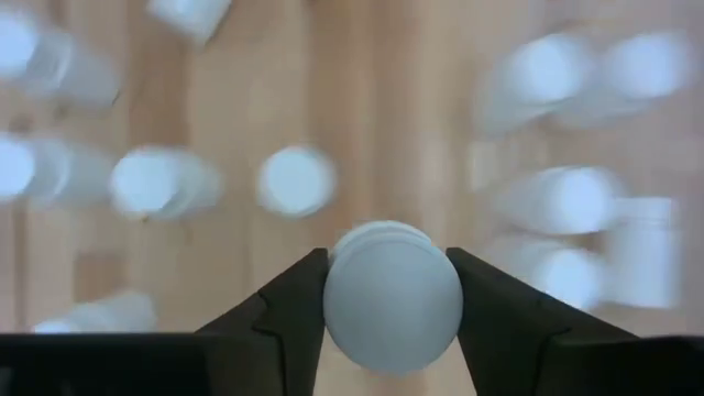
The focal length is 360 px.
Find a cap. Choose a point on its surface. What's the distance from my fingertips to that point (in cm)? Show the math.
Where the fingertips would meet: pixel (387, 261), depth ~ 10.9 cm
Cap: pixel (297, 174), depth ~ 19.5 cm
Ahead = object depth - fingertip depth = 19.5 - 10.9 = 8.6 cm
Right of the fingertips ~ -4.1 cm
Down from the fingertips ~ -3.3 cm
Straight-line distance = sqrt(ahead**2 + right**2 + down**2) = sqrt(8.6**2 + (-4.1)**2 + (-3.3)**2) = 10.1 cm
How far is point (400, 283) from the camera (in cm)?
8.8
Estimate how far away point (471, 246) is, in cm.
26.5
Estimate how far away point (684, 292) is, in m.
0.266
